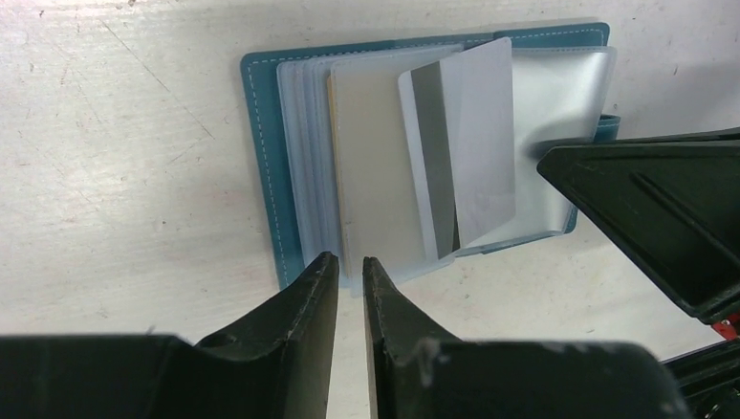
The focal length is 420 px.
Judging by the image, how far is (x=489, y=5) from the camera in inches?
6.65

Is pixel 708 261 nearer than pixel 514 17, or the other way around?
pixel 708 261

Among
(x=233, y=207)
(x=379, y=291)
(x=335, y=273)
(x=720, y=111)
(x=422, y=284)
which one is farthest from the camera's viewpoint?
(x=720, y=111)

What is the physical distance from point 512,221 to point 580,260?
6.6 cm

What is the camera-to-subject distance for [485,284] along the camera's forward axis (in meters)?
0.229

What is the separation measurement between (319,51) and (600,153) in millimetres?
119

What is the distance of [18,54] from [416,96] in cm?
13.2

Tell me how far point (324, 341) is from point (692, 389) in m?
0.384

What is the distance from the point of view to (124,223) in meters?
0.156

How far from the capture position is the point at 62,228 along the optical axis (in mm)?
149

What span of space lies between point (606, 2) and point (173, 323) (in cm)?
23.8

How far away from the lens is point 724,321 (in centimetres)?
15.0

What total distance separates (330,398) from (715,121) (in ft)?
0.877

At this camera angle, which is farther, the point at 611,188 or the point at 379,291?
the point at 611,188

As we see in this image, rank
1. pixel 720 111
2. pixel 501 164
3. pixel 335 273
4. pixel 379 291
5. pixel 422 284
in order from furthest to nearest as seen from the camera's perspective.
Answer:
pixel 720 111 > pixel 422 284 > pixel 501 164 > pixel 335 273 > pixel 379 291

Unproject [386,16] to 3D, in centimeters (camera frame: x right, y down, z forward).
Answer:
(0.6, -7.3, 15.8)

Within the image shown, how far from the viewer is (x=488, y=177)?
19.1 cm

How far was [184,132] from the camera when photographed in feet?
0.493

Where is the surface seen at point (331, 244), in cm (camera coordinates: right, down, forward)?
(-1.7, 1.6, 18.3)

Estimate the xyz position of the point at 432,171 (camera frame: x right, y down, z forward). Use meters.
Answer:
(0.026, -0.016, 0.176)

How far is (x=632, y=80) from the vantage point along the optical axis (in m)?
0.207

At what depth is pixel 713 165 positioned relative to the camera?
0.148 meters

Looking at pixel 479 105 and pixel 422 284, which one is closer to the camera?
pixel 479 105
